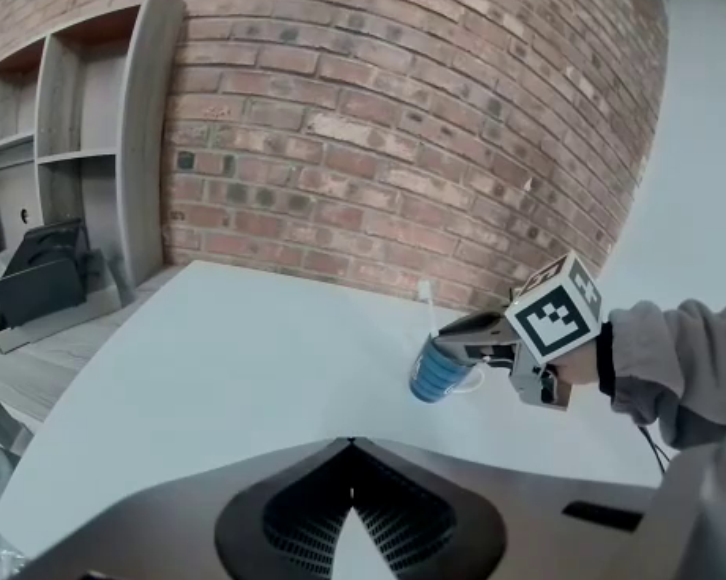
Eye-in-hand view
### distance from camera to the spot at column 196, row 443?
The depth of the spot at column 196, row 443 is 180 mm.

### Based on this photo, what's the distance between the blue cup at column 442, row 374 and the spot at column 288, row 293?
Between the blue cup at column 442, row 374 and the spot at column 288, row 293, the distance is 347 mm.

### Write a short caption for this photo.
A person uses a hand-held gripper with a black-and-white marker cube at a blue cup on a white table.

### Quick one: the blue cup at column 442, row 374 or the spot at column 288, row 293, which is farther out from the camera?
As for the spot at column 288, row 293 and the blue cup at column 442, row 374, the farther away is the spot at column 288, row 293.

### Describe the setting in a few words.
White table by a brick wall

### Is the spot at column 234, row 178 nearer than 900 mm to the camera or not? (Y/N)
Y

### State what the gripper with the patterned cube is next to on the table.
The gripper with the patterned cube is next to a blue cup holding a white stick-like object.

